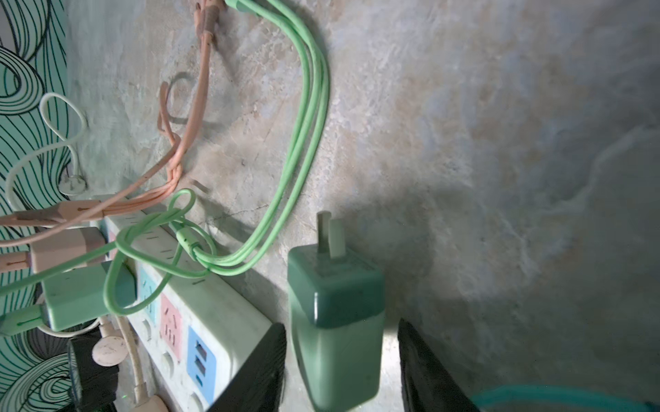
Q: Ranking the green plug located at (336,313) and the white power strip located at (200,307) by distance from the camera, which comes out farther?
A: white power strip
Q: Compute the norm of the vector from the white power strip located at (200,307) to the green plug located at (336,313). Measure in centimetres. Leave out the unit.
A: 11.2
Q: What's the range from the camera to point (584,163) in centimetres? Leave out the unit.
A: 6.4
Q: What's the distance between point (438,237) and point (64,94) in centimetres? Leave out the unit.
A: 72.6
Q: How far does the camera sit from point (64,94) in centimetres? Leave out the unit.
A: 46.1
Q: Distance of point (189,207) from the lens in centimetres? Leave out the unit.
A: 16.9
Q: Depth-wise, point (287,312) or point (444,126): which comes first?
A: point (444,126)
